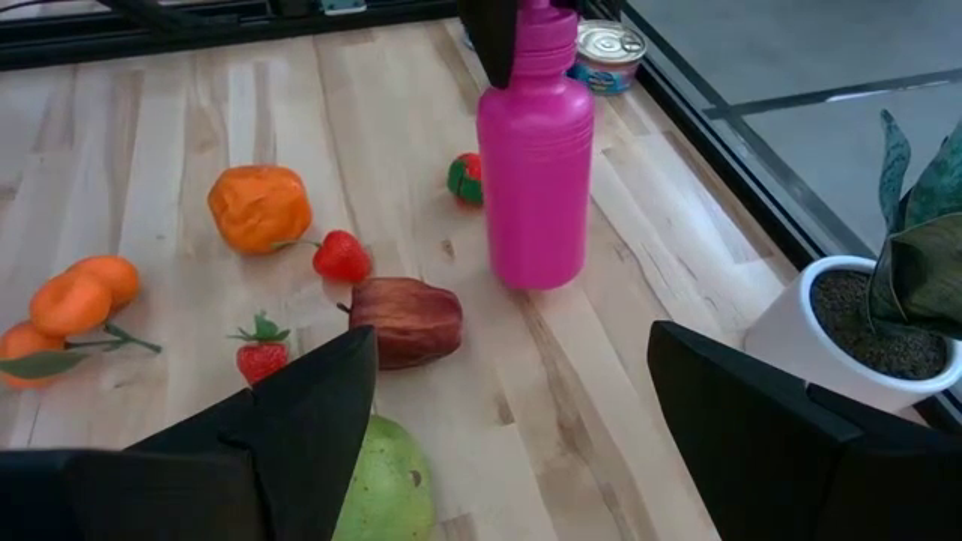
In this camera frame, is the bottle near (535,114) above or below where the gripper is pointing, i.e. should it move up or down?
(A) up
(B) down
=> A
In this camera frame, is the green pear near (388,502) above or below where the gripper is pointing, i.e. should it move up or down?
(A) down
(B) up
=> A
How far left/right must the TCP travel to sit in line with the green pear near (388,502)?
(A) 0.05 m to the right
(B) 0.05 m to the left
=> B
Need the left-right offset of the bottle near (535,114) wrt the fingertips. No need to be exact.
=> 0.02 m to the right
